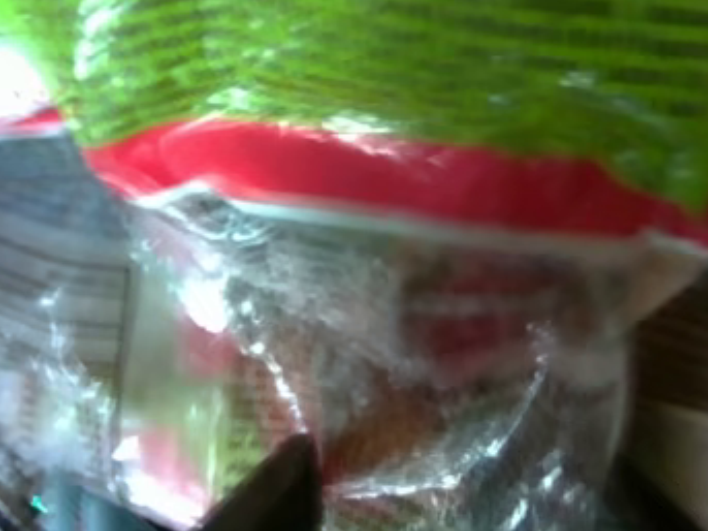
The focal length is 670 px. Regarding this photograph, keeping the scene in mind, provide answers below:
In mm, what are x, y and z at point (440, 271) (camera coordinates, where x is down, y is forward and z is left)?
(1, 75, -10)

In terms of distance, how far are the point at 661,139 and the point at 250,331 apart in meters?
0.058

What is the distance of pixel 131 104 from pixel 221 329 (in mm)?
34

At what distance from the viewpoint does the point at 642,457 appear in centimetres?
10.6

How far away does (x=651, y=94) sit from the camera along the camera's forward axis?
0.060 metres

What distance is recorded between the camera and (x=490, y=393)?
3.16 inches

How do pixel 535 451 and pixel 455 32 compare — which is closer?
pixel 455 32

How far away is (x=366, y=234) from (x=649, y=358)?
4.8cm

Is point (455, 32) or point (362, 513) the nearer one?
point (455, 32)

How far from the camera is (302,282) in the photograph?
0.277 ft

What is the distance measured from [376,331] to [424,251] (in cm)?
1.3

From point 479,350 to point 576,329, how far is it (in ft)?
0.038

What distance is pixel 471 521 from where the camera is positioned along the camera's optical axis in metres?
0.087

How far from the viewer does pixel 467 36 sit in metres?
0.061

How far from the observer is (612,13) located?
5.6 centimetres

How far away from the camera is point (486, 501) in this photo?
0.281 feet

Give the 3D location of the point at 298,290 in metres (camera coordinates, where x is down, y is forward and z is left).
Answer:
(0.003, 0.086, 0.007)

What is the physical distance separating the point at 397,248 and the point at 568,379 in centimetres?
2.6

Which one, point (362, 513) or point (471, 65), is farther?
point (362, 513)

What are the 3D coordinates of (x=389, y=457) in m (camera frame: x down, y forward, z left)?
(0.025, 0.089, -0.005)

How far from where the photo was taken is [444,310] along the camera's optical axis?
0.255 ft
